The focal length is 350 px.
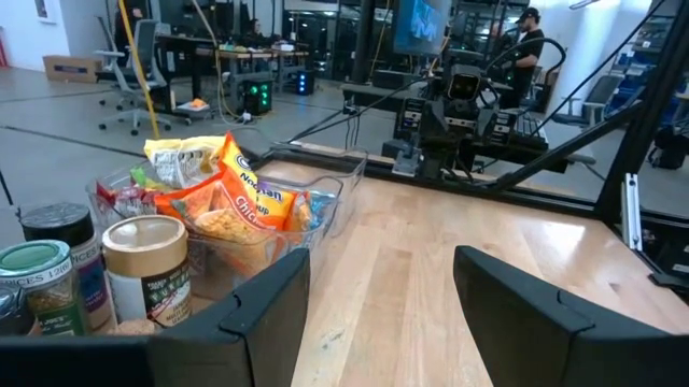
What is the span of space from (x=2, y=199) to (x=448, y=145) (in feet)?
9.013

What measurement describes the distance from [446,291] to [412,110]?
12.43 inches

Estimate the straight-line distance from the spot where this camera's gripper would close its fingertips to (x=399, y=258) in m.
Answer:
0.397

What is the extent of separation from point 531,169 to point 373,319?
20.51 inches

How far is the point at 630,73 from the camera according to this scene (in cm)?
457.9

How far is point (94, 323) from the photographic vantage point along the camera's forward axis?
31.5cm

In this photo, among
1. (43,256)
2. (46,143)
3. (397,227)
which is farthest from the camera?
(46,143)

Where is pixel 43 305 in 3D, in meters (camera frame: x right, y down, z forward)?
(-0.208, 0.074, 0.236)

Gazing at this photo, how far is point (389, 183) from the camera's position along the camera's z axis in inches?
30.26

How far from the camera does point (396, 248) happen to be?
519 mm

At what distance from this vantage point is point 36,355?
0.115 ft

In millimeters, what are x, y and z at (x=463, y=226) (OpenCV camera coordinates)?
(204, 51, 612)

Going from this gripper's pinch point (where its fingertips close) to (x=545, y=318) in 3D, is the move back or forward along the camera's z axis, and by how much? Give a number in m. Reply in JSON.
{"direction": "back", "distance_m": 0.047}

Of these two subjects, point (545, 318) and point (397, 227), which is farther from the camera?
point (397, 227)

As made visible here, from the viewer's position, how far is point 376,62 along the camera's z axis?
1198mm

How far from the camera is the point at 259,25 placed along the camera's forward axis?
16.547 feet

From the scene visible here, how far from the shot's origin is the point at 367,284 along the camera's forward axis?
436 millimetres

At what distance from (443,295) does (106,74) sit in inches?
185.71

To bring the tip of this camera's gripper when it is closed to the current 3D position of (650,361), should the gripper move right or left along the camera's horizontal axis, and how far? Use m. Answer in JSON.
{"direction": "right", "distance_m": 0.028}

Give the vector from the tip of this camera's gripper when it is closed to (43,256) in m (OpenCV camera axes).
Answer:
(-0.223, 0.022, 0.132)

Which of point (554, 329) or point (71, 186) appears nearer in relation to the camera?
point (554, 329)

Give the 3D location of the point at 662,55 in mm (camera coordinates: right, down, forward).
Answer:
(543, -245, 595)

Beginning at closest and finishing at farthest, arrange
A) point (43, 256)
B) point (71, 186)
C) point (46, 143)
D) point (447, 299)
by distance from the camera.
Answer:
point (43, 256) → point (447, 299) → point (71, 186) → point (46, 143)

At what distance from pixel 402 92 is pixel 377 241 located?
74.4 centimetres

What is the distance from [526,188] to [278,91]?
5.745 meters

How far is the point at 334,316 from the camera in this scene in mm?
378

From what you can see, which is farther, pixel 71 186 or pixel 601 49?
pixel 601 49
